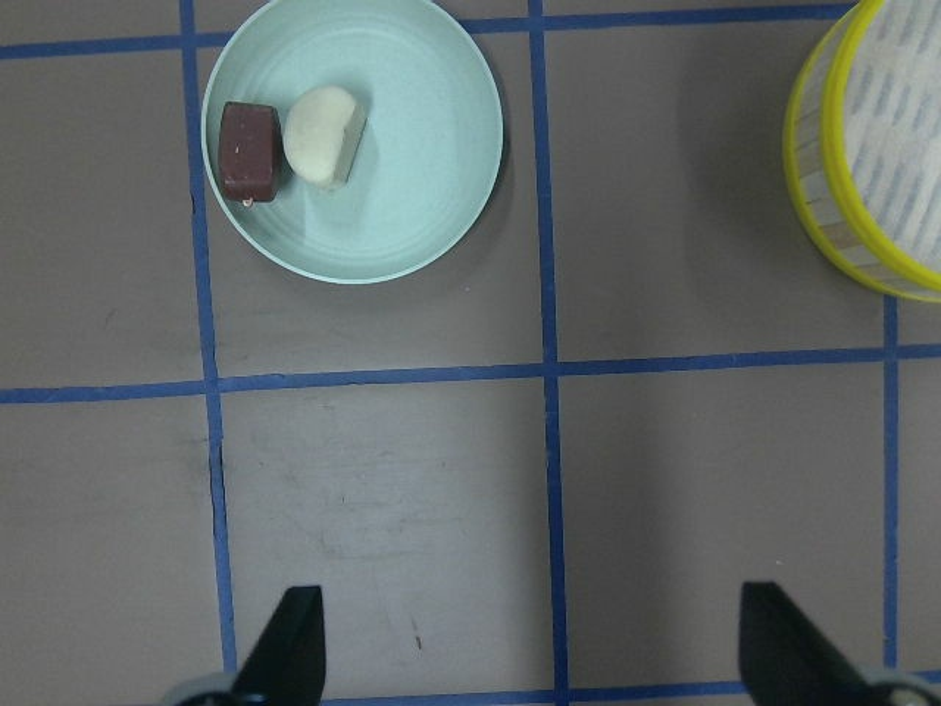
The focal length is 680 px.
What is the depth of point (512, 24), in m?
0.468
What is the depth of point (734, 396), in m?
0.482
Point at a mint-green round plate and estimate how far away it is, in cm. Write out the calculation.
Location: (416, 191)
Endpoints: (203, 141), (502, 141)
Apparent size = 502 - 203 = 299 px
True size ≈ 19.9 cm
Distance from the camera = focal length * true size / apparent size = 680 * 19.9 / 299 = 45.3 cm
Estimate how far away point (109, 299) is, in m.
0.480
